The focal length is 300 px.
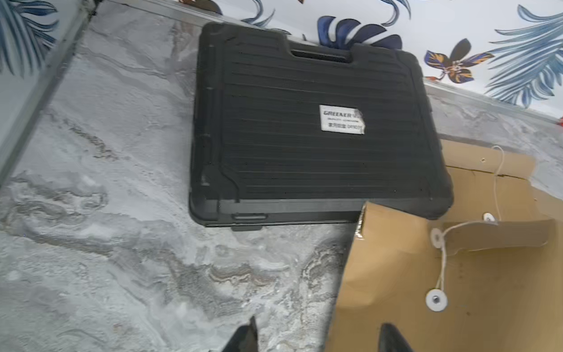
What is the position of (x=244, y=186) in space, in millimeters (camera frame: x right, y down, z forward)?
(-40, 11, 361)

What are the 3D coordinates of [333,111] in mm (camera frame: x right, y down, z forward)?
(76, -86, 422)

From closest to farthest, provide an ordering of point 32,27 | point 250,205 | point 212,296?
point 250,205 → point 212,296 → point 32,27

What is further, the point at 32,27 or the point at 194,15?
the point at 194,15

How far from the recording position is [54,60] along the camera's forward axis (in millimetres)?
473

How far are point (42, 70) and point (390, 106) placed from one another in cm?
49.4

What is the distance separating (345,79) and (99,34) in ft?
1.260

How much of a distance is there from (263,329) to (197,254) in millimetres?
121

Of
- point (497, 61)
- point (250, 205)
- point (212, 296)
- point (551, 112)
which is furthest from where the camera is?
point (551, 112)

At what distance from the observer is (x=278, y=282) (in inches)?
15.88

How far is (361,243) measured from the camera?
39.8 cm

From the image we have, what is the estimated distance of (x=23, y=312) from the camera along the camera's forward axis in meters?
0.355

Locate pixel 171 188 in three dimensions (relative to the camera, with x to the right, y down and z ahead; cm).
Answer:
(-14.4, 1.5, 42.7)

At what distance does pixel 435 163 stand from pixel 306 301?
0.858 ft

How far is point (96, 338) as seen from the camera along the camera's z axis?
35.5 centimetres

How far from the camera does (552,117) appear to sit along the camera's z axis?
62.3cm

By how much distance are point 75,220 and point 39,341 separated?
12.0 centimetres

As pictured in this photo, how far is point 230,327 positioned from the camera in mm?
377

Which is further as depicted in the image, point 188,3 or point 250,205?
point 188,3

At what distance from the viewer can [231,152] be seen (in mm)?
374

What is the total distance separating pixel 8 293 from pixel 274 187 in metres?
0.298

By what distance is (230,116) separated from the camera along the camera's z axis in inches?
15.46

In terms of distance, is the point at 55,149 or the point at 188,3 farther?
the point at 188,3
